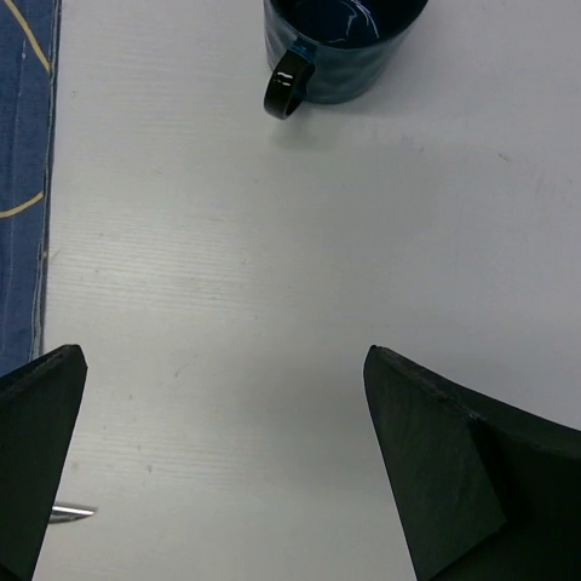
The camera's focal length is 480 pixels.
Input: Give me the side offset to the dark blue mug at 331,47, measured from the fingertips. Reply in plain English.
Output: For the fingers to line up with the dark blue mug at 331,47, the hand should shift 5.5 cm right.
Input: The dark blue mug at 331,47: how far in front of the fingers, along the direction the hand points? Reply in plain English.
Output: Along where the gripper points, the separation between its tips and the dark blue mug at 331,47 is 17.1 cm.
